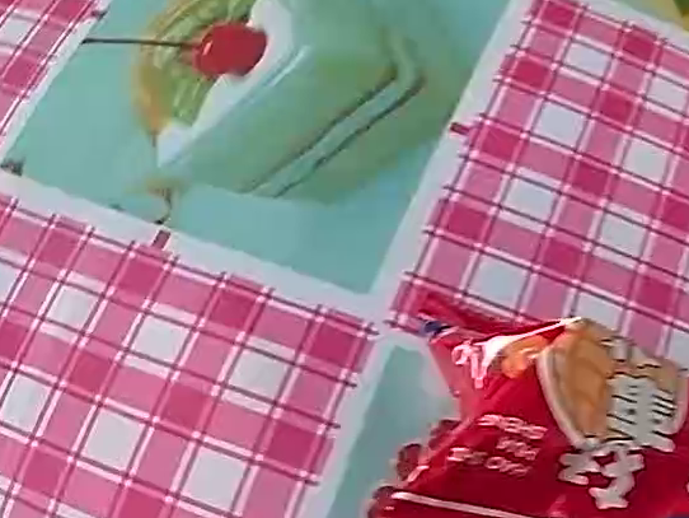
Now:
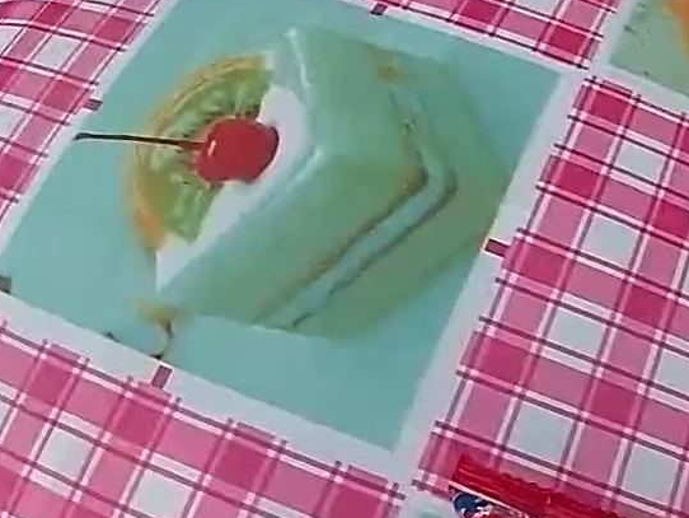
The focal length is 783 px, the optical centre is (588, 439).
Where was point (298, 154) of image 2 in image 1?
[284, 53]
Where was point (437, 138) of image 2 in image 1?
[408, 40]
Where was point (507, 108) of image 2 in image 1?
[470, 16]
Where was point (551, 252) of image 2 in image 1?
[507, 133]
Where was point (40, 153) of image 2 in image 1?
[49, 56]
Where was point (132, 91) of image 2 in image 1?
[134, 2]
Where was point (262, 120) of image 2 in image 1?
[252, 25]
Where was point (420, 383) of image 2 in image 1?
[392, 240]
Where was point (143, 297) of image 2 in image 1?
[146, 172]
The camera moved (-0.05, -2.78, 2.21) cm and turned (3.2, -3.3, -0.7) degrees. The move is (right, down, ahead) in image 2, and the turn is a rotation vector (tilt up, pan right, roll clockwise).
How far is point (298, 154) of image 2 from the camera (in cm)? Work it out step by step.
In image 1: (284, 53)
Lens distortion: too large to triangulate
Depth by eye ≈ 17.8 cm
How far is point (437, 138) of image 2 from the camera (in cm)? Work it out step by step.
In image 1: (408, 40)
Lens distortion: too large to triangulate
Depth by eye ≈ 18.8 cm
